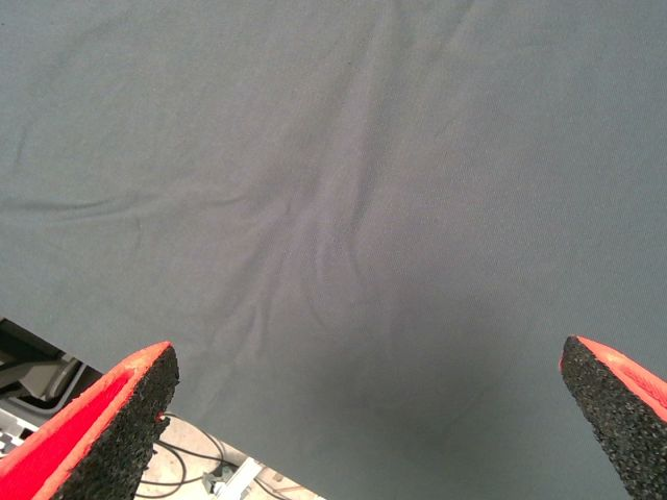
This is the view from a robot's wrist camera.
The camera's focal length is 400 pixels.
Q: How much further from the lens than the point at (626, 382) is the point at (356, 19) in cm?
A: 13.7 cm
Q: What's the z-distance of the point at (322, 307) from the camera in cm?
A: 24.0 cm
Q: What distance is the point at (208, 430) from the camera at in cm?
A: 24.8 cm
Q: Please compute the straight-line distance between the point at (278, 134) and the point at (227, 97). (Unit: cm)
A: 3.4 cm
Q: Taking depth into account, what's the distance between the point at (208, 430) and the point at (146, 146) in cm?
A: 17.3 cm
